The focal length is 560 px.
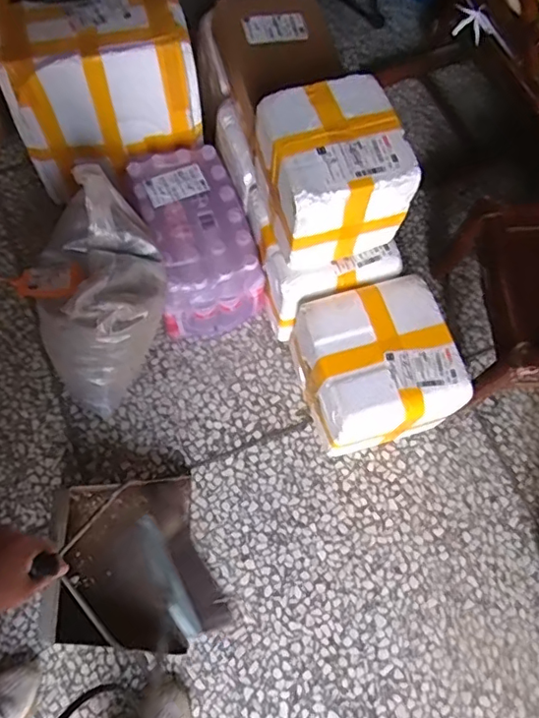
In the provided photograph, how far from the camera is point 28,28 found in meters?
1.073

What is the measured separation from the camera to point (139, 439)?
124.8cm

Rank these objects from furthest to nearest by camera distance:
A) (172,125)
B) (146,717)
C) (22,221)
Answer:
(22,221), (172,125), (146,717)

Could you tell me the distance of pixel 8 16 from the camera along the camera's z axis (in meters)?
1.071

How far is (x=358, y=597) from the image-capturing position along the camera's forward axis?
1.151m

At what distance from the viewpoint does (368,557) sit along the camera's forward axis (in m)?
1.178

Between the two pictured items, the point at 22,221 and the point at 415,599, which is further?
the point at 22,221

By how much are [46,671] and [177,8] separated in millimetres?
1310

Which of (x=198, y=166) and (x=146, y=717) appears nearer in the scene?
(x=146, y=717)

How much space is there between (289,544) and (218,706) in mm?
327

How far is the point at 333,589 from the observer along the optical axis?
1.155m

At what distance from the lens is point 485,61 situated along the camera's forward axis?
1.524 m

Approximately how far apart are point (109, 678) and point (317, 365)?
725mm

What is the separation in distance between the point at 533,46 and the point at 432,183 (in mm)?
479

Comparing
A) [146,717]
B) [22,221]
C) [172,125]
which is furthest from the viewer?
[22,221]

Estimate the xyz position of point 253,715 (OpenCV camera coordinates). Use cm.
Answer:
(-3.1, 68.0, 106.7)

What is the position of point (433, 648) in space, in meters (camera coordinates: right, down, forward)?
(0.328, 0.580, 1.120)

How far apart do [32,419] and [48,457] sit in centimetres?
9.8

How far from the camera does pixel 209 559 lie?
1.163m

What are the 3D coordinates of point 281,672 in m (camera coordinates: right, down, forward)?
(0.024, 0.615, 1.099)

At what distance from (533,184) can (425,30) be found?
546 millimetres

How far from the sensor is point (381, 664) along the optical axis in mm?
1107

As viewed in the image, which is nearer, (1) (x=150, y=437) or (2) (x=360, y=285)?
(2) (x=360, y=285)
